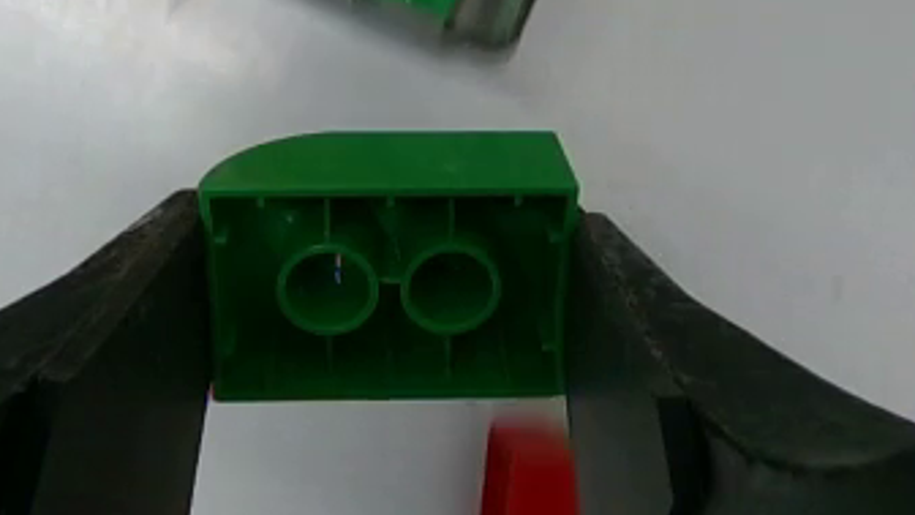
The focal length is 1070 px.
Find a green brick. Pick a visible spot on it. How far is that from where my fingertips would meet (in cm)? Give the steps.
Where the fingertips would meet: pixel (389, 230), depth ≈ 14.9 cm
Green brick: pixel (388, 265), depth ≈ 14.0 cm
Forward = object depth - fingertip depth = 14.0 - 14.9 = -0.9 cm
Right of the fingertips ≈ 0.0 cm
Down from the fingertips ≈ 0.4 cm
Straight-line distance = √(forward² + right² + down²) = √((-0.9)² + 0.0² + 0.4²) = 1.0 cm
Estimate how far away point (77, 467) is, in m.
0.084
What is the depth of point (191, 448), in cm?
12.5
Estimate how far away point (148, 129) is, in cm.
28.6
